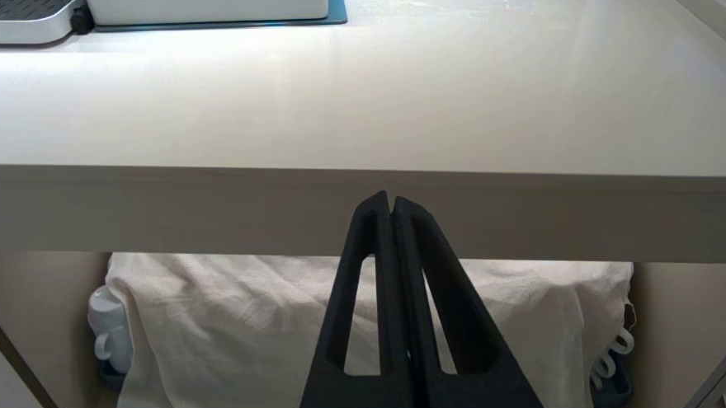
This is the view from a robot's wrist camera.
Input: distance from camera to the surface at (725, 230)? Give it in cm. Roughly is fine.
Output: about 46 cm
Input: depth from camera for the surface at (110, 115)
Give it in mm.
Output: about 481 mm
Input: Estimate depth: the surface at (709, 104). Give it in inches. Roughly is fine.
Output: about 20 in
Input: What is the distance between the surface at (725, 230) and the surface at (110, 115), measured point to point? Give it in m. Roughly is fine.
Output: about 0.54 m
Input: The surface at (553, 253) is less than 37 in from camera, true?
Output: yes
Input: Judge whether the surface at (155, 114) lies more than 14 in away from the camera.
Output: yes
